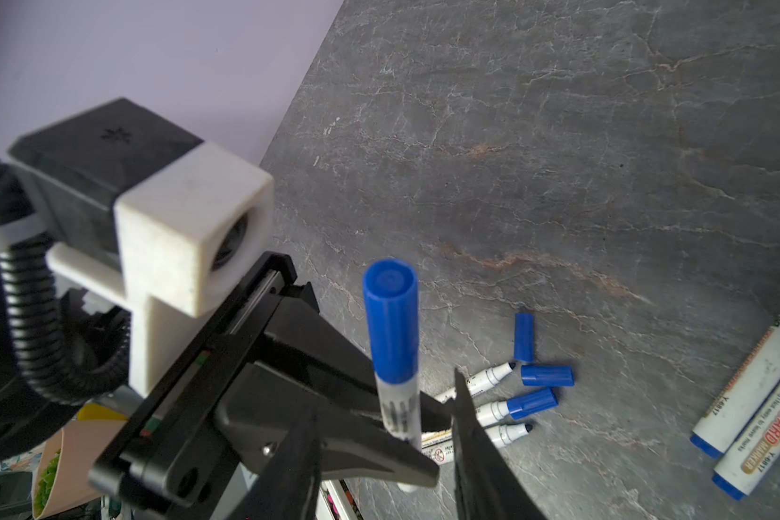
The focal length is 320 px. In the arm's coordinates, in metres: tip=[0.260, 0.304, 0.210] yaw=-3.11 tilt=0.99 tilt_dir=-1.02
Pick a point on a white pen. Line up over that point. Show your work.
White pen: at (514, 433)
Going straight down, the gripper lands at: (402, 418)
Gap right in the picture ≈ -0.020 m (measured parallel to the ground, though from here the point appears right of the landing spot)
Gap up in the picture ≈ -0.030 m
Picture right, in the arm's axes = (cos(yaw), sin(yaw)) = (cos(-3.11), sin(-3.11)) = (-1.000, -0.032)
Picture up, in the arm's axes = (-sin(yaw), cos(yaw)) = (0.032, -1.000)
Move = gap right * picture right + gap up * picture up = -0.020 * (-1.000, -0.032) + (-0.030) * (0.032, -1.000) = (0.019, 0.031) m
Goal = tip + move = (0.260, 0.304) + (0.019, 0.031) = (0.279, 0.335) m
Length of the move = sqrt(0.019^2 + 0.031^2) = 0.036 m
Lined up before the move (within 0.02 m)? 0.036 >= 0.02, so no
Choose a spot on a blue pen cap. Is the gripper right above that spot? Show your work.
Blue pen cap: at (388, 329)
Going straight down, the gripper lands at: (402, 418)
Gap right in the picture ≈ 0.016 m (measured parallel to the ground, though from here the point appears left of the landing spot)
Gap up in the picture ≈ 0.024 m
Picture right, in the arm's axes = (cos(yaw), sin(yaw)) = (cos(-3.11), sin(-3.11)) = (-1.000, -0.032)
Picture up, in the arm's axes = (-sin(yaw), cos(yaw)) = (0.032, -1.000)
Move = gap right * picture right + gap up * picture up = 0.016 * (-1.000, -0.032) + 0.024 * (0.032, -1.000) = (-0.015, -0.025) m
Goal = tip + move = (0.260, 0.304) + (-0.015, -0.025) = (0.245, 0.279) m
Length of the move = sqrt((-0.015)^2 + (-0.025)^2) = 0.029 m
Lined up (within 0.02 m)? 0.029 >= 0.02, so no
